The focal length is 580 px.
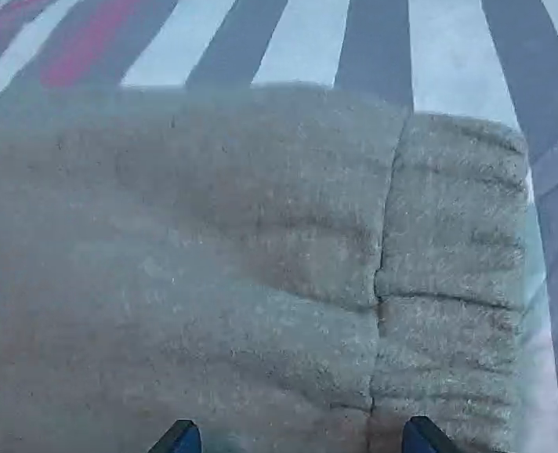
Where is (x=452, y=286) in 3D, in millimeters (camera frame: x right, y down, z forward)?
(50, 17, 164)

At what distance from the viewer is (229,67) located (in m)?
0.403

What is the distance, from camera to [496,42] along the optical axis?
36.9cm

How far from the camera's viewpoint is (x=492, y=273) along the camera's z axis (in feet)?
0.539

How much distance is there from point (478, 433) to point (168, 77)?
0.344 meters

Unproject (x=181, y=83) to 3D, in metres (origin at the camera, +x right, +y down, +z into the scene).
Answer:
(-0.068, -0.101, 0.401)

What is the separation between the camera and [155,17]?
51.3 centimetres

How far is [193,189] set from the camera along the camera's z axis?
205mm

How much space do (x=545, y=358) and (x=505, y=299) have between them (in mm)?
58

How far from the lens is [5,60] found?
54.4 cm

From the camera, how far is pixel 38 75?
0.485 metres

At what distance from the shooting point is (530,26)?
1.251 ft

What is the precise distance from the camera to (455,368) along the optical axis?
15.0cm

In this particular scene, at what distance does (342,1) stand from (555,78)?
0.646 feet

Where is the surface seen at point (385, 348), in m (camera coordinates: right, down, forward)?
(0.029, 0.033, 0.156)
